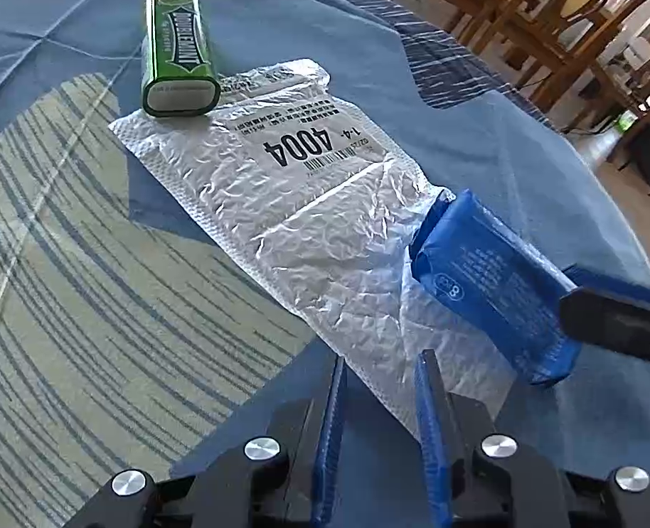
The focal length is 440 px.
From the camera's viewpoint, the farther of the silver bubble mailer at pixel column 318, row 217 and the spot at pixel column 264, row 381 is the silver bubble mailer at pixel column 318, row 217.
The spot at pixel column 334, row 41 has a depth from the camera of 24.3 cm.
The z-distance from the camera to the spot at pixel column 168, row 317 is 12.1 cm.
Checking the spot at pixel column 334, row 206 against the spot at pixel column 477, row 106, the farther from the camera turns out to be the spot at pixel column 477, row 106.
